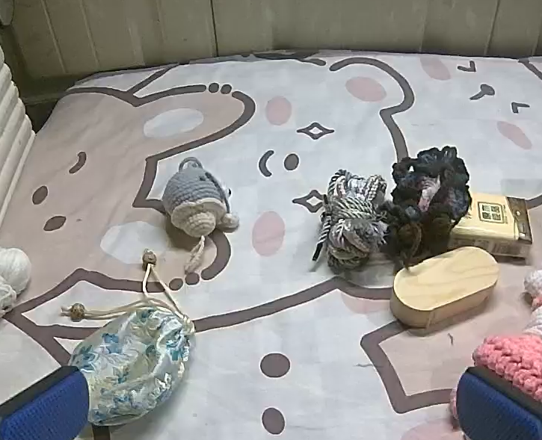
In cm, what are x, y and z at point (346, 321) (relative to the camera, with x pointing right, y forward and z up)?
(5.8, 41.9, -7.7)

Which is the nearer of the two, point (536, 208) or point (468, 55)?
point (536, 208)

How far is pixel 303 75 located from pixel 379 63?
9.7 cm

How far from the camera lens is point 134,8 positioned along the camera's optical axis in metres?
0.62

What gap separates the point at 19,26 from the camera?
2.023 ft

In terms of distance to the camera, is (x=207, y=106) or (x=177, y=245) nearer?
(x=177, y=245)

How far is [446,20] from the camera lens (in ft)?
2.10

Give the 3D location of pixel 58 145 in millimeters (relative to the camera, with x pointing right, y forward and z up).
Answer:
(-238, 593, 85)

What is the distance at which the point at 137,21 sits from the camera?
63.3cm

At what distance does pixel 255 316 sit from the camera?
0.43 meters

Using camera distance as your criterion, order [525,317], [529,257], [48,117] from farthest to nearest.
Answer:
1. [48,117]
2. [529,257]
3. [525,317]

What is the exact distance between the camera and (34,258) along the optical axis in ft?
1.60

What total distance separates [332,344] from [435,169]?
161 millimetres

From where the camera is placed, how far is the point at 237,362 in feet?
1.31

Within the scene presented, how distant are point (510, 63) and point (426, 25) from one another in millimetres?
120

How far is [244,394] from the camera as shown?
381 millimetres

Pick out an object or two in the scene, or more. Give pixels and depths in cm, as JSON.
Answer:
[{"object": "floral drawstring pouch", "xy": [134, 362], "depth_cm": 36.8}, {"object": "grey crochet toy", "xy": [196, 199], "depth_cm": 46.0}, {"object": "cartoon-bear printed mat", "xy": [312, 370], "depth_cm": 39.2}, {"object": "yellow card box", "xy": [495, 223], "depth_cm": 44.6}, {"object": "oval wooden box", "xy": [446, 289], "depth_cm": 40.7}]

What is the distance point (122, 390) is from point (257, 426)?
0.312 ft
